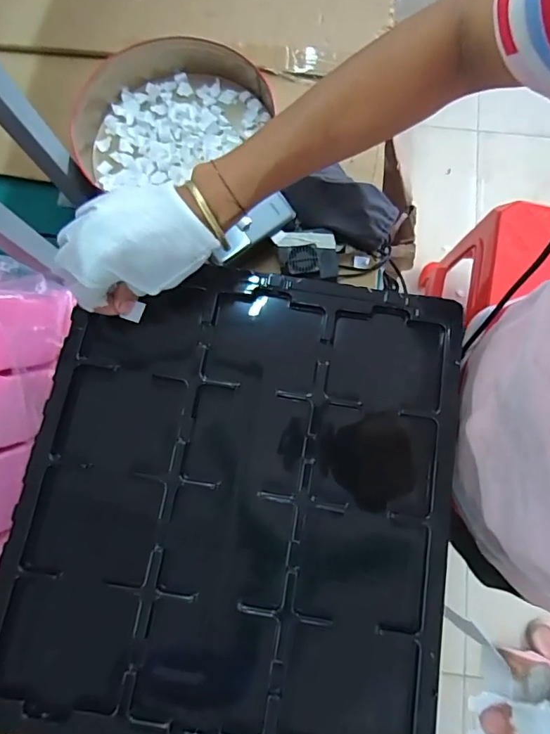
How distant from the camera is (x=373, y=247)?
25.05 inches

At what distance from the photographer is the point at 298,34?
73.6 centimetres

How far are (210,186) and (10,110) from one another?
0.312 m

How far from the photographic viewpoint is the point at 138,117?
72.1 centimetres

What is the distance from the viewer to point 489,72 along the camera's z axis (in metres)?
0.329

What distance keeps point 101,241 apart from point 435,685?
1.338ft

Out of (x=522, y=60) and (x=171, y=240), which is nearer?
(x=522, y=60)

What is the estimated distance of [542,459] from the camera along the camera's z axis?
0.262 meters

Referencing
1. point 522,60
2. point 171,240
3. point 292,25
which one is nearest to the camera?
point 522,60

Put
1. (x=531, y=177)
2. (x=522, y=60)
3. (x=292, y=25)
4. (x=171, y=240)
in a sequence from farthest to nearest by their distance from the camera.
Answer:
(x=531, y=177)
(x=292, y=25)
(x=171, y=240)
(x=522, y=60)

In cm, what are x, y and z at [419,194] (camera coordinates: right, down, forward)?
(49.1, -58.7, 155.2)

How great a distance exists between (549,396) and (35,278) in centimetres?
44.4

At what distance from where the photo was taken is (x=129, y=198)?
37.5cm

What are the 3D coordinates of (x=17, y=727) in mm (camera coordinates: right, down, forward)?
(-177, 250, 378)

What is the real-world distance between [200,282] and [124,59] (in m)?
0.488

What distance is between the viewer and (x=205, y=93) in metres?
0.720

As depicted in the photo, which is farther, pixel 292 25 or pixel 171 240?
pixel 292 25

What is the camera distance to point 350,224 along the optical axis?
626mm

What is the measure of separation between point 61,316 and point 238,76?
460 mm

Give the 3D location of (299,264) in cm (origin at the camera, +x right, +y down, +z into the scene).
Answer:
(3.6, -13.8, 62.6)

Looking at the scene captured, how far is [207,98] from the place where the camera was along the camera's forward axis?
2.355 feet

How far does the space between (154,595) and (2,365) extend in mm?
268

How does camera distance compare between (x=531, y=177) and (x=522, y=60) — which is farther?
(x=531, y=177)
